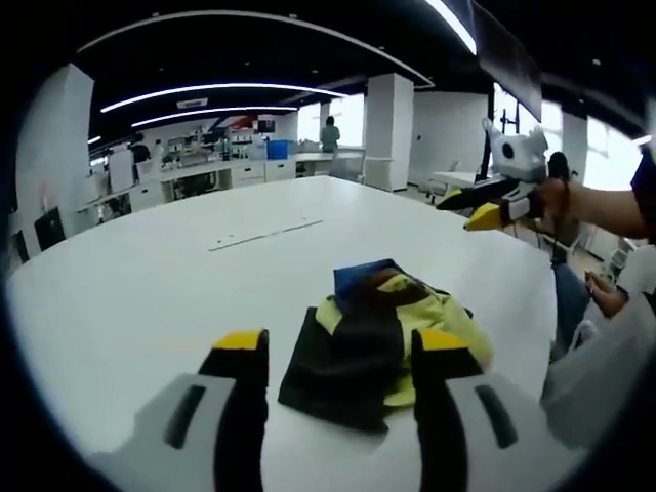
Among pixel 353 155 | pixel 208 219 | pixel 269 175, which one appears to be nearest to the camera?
pixel 208 219

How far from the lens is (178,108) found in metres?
4.02

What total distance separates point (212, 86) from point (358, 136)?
396.4 centimetres

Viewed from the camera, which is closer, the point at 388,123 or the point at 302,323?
the point at 302,323

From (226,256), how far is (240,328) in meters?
0.20

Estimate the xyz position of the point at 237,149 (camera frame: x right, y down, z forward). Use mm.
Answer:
(-2624, -2414, 4901)

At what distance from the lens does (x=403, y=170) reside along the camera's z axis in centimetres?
448.7

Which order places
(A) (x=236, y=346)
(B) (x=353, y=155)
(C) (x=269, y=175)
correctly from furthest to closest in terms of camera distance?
(B) (x=353, y=155), (C) (x=269, y=175), (A) (x=236, y=346)

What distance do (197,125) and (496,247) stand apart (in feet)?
23.79

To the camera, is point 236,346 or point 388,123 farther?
point 388,123

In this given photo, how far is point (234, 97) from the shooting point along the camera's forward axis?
4.91m

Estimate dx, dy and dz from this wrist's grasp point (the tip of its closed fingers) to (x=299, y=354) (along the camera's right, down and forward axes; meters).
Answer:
(-0.035, 0.066, 0.074)

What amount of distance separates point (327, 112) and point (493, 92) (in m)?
6.32

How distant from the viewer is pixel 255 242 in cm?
44.8

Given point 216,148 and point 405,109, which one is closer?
point 405,109

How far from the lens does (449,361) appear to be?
0.07m

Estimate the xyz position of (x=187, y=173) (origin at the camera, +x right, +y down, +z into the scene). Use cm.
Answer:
(-164.6, -73.7, 187.6)

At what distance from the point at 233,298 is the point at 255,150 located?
115.20 inches

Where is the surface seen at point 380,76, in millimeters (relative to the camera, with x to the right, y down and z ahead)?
(963, -3611, 3672)

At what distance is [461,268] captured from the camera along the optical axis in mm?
376

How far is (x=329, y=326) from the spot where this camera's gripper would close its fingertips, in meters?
0.12

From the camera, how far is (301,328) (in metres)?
0.24

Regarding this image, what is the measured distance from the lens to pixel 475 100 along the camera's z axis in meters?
3.36

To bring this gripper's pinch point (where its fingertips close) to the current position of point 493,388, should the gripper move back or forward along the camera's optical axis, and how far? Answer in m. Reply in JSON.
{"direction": "back", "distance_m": 0.076}

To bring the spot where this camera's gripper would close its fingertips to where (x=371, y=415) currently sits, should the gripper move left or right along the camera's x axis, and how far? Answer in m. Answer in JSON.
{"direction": "right", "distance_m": 0.031}

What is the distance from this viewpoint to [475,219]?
0.663 feet

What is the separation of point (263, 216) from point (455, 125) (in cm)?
514.9
